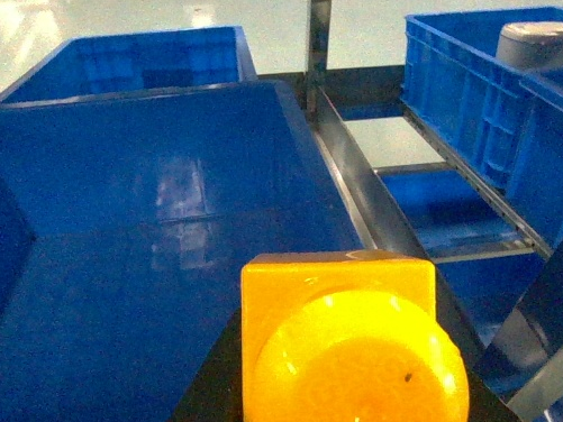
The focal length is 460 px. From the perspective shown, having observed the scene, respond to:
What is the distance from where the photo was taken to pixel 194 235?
55.1 cm

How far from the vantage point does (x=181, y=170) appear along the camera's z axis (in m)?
0.546

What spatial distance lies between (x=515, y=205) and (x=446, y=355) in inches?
24.53

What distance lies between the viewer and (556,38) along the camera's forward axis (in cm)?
77.0

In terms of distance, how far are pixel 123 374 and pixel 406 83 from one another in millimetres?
794

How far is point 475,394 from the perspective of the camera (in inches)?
2.83

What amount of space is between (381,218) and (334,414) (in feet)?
1.998

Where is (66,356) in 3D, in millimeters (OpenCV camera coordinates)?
(-205, 139, 424)

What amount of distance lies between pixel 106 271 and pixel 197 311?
0.416 ft

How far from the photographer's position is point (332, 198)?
323 millimetres

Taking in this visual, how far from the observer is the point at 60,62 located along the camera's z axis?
30.27 inches

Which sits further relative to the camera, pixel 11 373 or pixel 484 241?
pixel 484 241

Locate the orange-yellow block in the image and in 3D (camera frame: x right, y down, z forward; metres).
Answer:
(343, 377), at (0.008, 0.022, 0.058)

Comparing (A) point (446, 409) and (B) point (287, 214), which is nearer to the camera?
(A) point (446, 409)

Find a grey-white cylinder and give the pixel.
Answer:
(542,40)

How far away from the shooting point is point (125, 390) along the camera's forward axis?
39.7cm

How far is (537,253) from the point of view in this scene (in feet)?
1.907

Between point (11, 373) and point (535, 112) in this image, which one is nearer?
point (11, 373)

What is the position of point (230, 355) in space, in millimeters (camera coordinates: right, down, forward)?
(-8, 24, 74)

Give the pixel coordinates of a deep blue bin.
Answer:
[136, 148]
